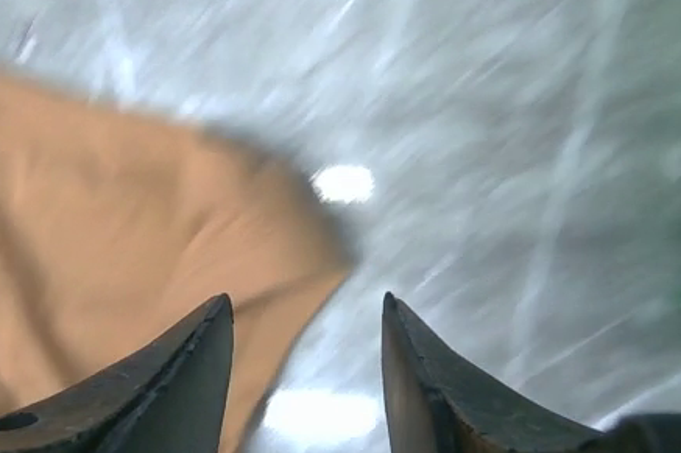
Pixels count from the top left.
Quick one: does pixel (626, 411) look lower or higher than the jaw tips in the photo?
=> lower
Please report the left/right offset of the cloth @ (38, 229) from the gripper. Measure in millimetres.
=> left by 130 mm
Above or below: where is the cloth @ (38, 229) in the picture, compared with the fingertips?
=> above
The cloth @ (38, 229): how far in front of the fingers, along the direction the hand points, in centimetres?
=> 10.2 cm
